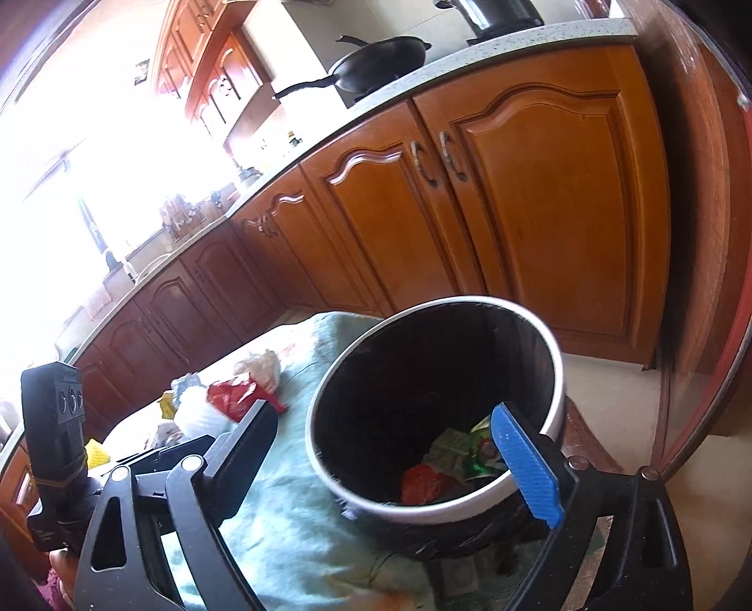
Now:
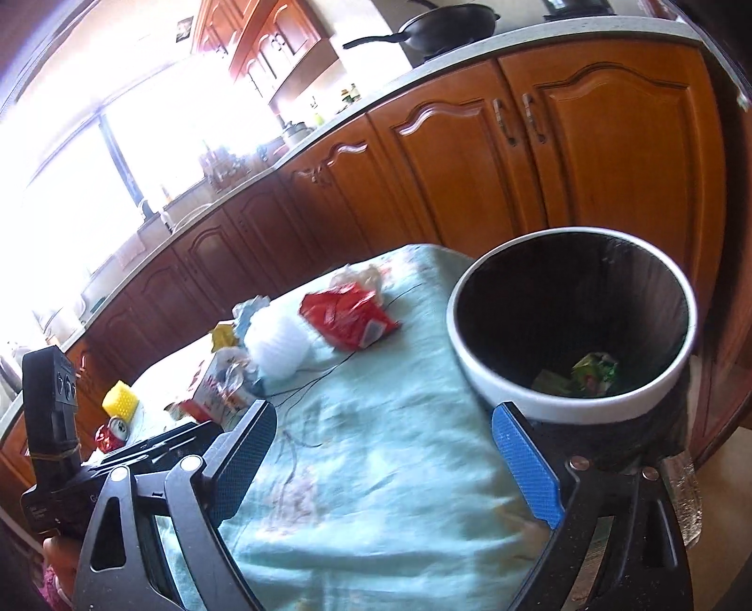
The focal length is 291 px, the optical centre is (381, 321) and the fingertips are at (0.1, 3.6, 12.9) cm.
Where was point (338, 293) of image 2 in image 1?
[231, 385]
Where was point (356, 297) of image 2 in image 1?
[244, 390]
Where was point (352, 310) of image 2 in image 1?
[240, 401]
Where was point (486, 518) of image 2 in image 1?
[318, 581]
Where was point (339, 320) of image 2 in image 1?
[233, 408]
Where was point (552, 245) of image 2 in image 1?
[431, 318]
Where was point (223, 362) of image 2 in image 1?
[164, 434]
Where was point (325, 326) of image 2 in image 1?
[225, 413]
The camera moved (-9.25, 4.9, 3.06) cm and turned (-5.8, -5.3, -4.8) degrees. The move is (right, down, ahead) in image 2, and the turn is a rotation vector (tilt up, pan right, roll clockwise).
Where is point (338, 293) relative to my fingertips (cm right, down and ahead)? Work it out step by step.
Match in image 1: (231, 385)
Lens distortion: too large to triangulate
Estimated depth ≈ 24.8 cm
Right of the camera = (x - centre x) · depth / focal length = (338 - 381) · 24.8 / 291 = -3.7 cm
Down from the camera = (y - centre y) · depth / focal length = (293 - 321) · 24.8 / 291 = -2.4 cm
From the fingertips = (right, down, depth) - fingertips = (-3.7, -2.4, 24.8) - (0.1, 3.6, 12.9) = (-3.8, -6.0, 11.9) cm
Is that point where the fingertips would close? no
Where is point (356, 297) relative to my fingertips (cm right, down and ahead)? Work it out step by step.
Match in image 1: (244, 390)
Lens distortion: too large to triangulate
Estimated depth ≈ 24.3 cm
Right of the camera = (x - centre x) · depth / focal length = (356 - 381) · 24.3 / 291 = -2.1 cm
Down from the camera = (y - centre y) · depth / focal length = (297 - 321) · 24.3 / 291 = -2.0 cm
From the fingertips = (right, down, depth) - fingertips = (-2.1, -2.0, 24.3) - (0.1, 3.6, 12.9) = (-2.2, -5.6, 11.4) cm
Is that point where the fingertips would close? no
